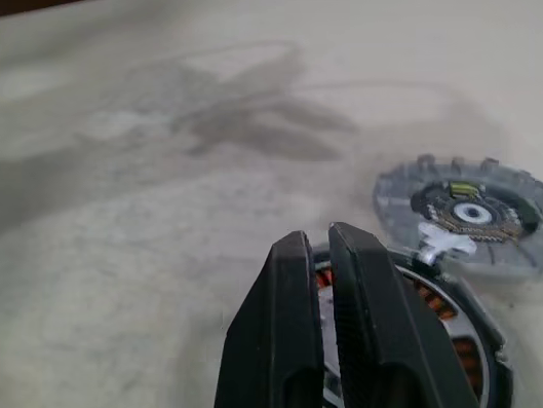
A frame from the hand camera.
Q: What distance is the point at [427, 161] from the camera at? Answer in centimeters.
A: 21.8 centimeters from the camera.
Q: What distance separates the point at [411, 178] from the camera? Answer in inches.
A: About 8.2 inches.
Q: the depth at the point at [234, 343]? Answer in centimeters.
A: Approximately 6.6 centimeters.
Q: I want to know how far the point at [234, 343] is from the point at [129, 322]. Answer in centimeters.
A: It's about 13.5 centimeters.
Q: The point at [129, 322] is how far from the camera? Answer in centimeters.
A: About 18.4 centimeters from the camera.
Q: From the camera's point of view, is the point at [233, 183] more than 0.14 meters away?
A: yep
